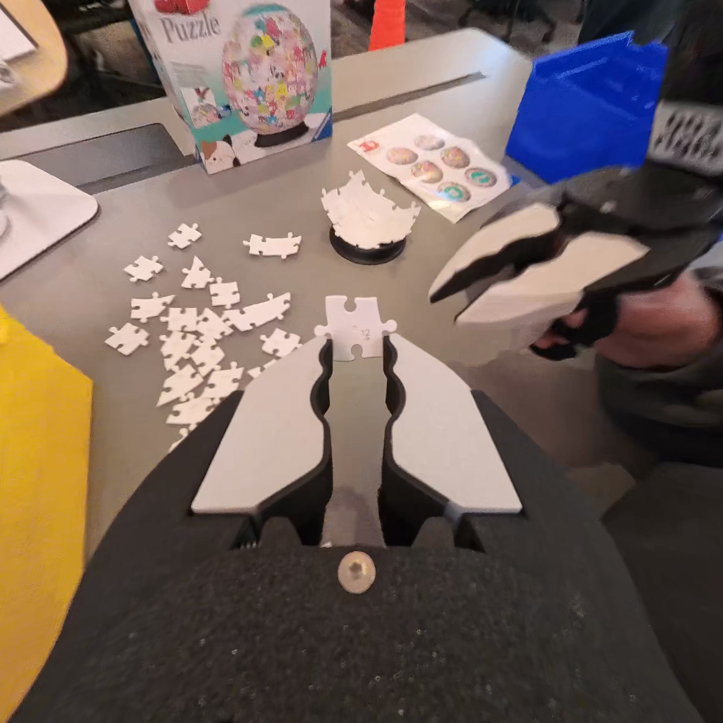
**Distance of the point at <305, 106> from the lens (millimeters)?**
400 mm.

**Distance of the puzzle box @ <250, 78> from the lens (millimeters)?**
343 mm.

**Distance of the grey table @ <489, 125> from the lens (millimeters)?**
491 mm.

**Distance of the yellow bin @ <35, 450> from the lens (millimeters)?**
185 mm.

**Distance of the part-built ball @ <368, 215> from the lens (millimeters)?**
365 mm.

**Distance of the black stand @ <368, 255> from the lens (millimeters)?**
344 mm.

